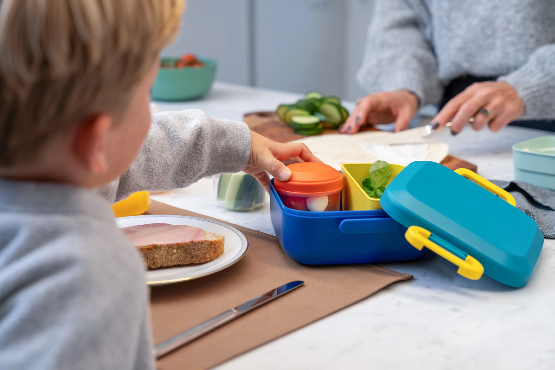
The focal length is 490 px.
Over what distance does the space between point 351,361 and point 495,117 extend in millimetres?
1117

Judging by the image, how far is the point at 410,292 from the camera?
0.64m

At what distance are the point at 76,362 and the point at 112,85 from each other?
217 mm

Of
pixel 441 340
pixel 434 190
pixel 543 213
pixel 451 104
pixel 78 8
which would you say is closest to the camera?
pixel 78 8

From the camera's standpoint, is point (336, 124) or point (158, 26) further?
point (336, 124)

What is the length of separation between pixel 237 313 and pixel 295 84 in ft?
11.7

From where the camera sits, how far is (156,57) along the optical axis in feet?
1.40

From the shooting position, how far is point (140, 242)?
2.10 ft

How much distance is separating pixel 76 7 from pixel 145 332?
272mm

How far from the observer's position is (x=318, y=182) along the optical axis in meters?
0.71

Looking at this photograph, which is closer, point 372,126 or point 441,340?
point 441,340

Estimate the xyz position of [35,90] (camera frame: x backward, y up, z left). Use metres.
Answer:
(-0.35, 0.07, 0.17)

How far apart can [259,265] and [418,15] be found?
1442 mm

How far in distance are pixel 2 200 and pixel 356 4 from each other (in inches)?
147

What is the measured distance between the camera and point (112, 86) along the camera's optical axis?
1.24ft

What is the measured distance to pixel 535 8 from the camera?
1489mm

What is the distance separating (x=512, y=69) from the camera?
62.9 inches

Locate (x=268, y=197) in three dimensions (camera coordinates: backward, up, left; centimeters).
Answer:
(-98, -3, 2)

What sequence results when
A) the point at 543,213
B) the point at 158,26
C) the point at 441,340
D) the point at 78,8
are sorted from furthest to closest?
the point at 543,213, the point at 441,340, the point at 158,26, the point at 78,8

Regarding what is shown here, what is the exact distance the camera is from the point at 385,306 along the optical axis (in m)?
0.61

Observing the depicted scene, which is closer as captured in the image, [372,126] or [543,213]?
[543,213]

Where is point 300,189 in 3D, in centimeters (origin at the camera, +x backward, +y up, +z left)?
(-71, -1, -3)

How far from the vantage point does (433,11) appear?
1717 mm
